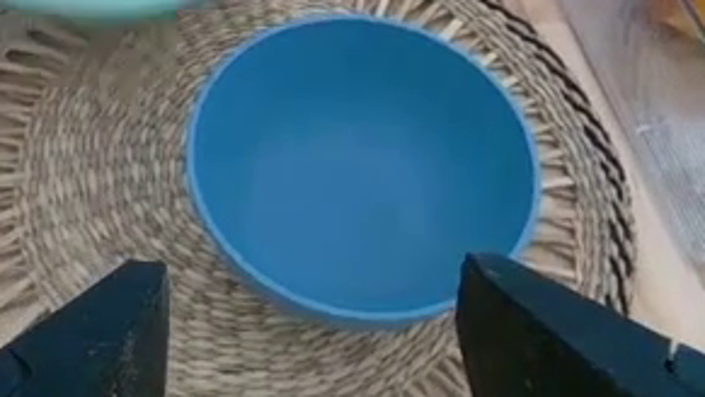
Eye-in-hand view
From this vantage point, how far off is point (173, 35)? That's 443 millimeters.
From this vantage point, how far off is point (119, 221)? That's 386 millimeters.
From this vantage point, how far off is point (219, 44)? That's 446 millimeters.
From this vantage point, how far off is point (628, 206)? That's 436 millimeters.
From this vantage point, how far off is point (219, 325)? That's 369 millimeters.
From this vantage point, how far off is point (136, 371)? That's 82 millimeters.
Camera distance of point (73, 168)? It's roughly 396 millimeters from the lens.
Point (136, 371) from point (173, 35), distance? roughly 387 millimeters
